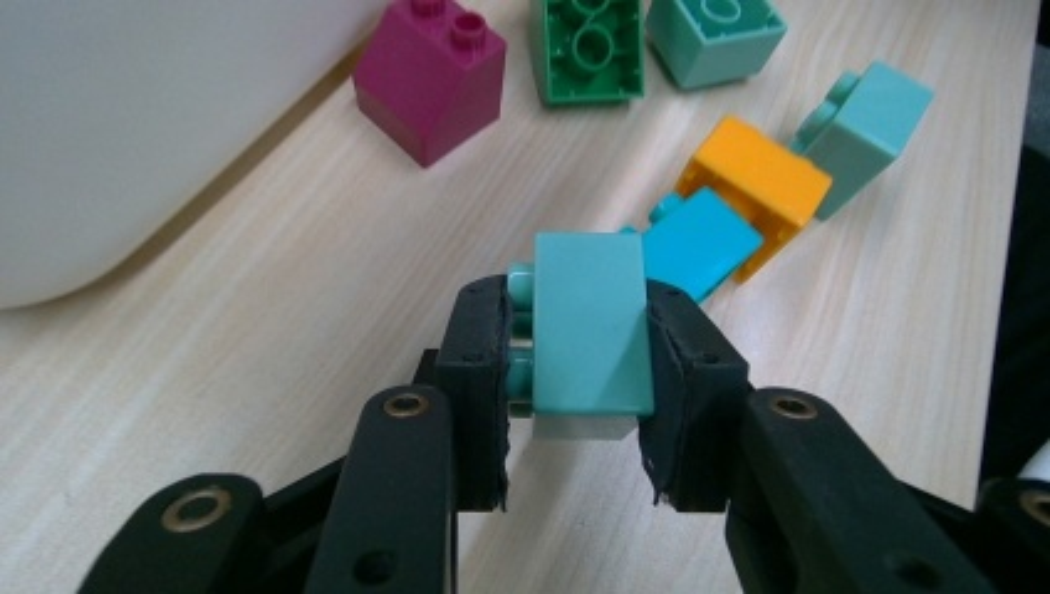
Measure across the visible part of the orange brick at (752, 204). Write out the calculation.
True span ≈ 3.1 cm
Opposite edges: (691, 157), (792, 236)
Span in the image = √((792 − 691)² + (236 − 157)²) = 128 px
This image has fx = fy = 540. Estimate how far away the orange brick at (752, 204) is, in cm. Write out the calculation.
Depth = focal length × true span ÷ span in the image = 540 × 3.1 ÷ 128 = 13.1 cm
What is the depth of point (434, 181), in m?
0.16
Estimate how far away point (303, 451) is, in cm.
12.4
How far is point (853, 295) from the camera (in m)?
0.16
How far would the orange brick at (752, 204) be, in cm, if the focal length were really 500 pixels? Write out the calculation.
Depth = focal length × true span ÷ span in the image = 500 × 3.1 ÷ 128 = 12.1 cm
